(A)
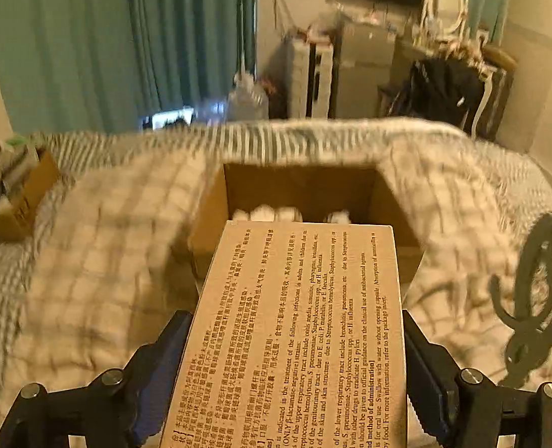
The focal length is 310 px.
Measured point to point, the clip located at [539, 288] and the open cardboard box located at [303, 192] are 42.0 cm apart.
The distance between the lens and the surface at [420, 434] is 18.9 cm.
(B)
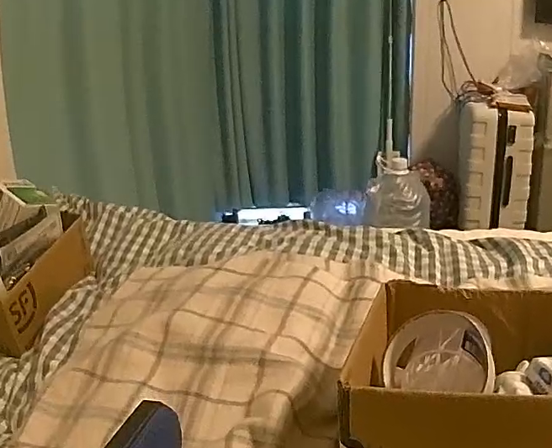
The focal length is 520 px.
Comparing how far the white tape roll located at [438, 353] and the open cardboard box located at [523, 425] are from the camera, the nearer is the open cardboard box.
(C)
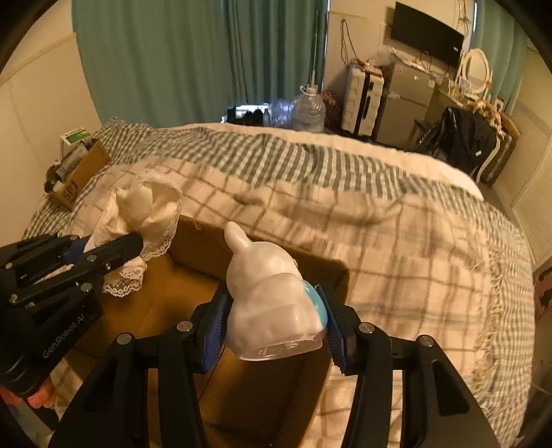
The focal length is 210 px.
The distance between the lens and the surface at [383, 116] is 142.9 cm.
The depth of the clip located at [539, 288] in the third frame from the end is 35.7 cm.
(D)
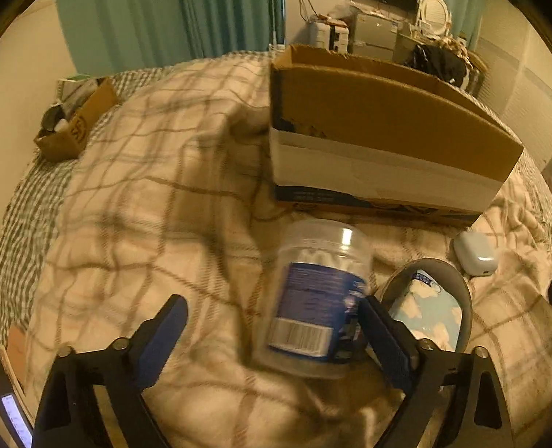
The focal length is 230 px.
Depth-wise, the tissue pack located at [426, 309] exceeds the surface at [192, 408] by 2.8 cm.
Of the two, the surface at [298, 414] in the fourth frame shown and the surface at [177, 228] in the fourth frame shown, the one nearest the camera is the surface at [298, 414] in the fourth frame shown.
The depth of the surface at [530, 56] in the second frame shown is 203.9 cm.
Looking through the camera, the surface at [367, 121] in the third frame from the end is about 245.1 cm away.
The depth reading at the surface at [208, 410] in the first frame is 7.7 cm.
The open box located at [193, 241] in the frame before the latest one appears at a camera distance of 21.7 cm.
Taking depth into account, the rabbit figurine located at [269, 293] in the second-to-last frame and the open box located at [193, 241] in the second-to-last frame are 15.8 cm apart.
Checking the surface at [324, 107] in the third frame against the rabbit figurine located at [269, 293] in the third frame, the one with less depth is the rabbit figurine located at [269, 293] in the third frame.
